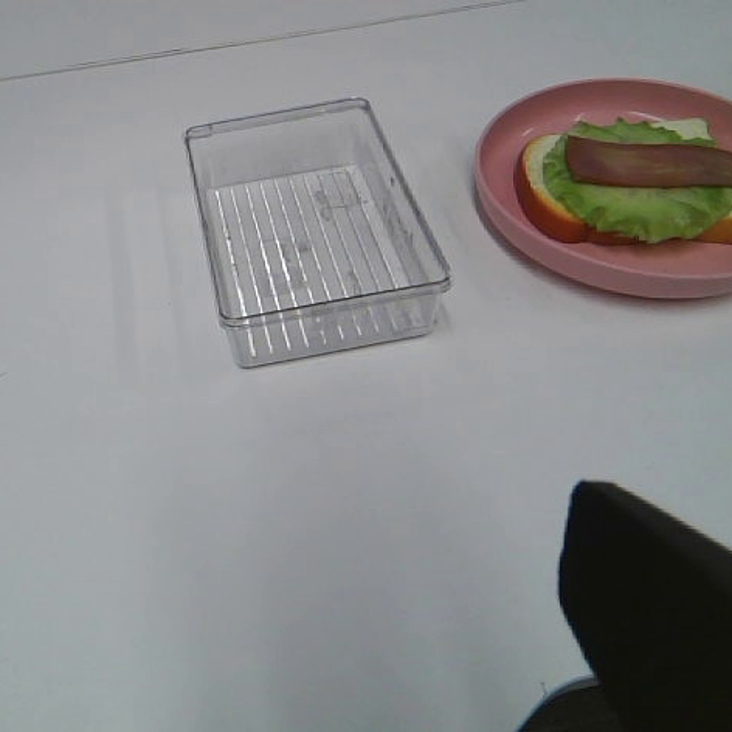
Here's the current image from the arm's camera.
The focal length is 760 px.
How much more must the gripper move forward for its fingers to be level with the pink plate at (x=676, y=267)? Roughly is fine. 36cm
Relative to where the hand is now, is the pink plate left or right? right
